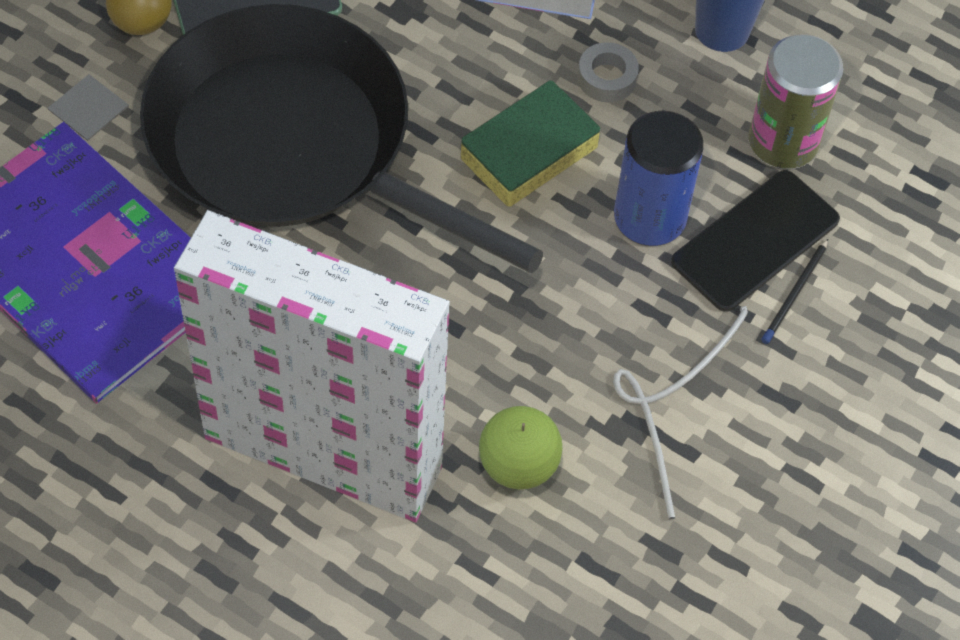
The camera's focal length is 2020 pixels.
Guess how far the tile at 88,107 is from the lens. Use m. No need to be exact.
approx. 1.9m

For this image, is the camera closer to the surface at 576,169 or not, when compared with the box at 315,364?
nope

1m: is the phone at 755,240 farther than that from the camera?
yep

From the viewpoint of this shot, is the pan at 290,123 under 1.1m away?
nope

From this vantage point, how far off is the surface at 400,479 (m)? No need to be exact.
approx. 1.6m

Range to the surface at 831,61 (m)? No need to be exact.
approx. 1.8m

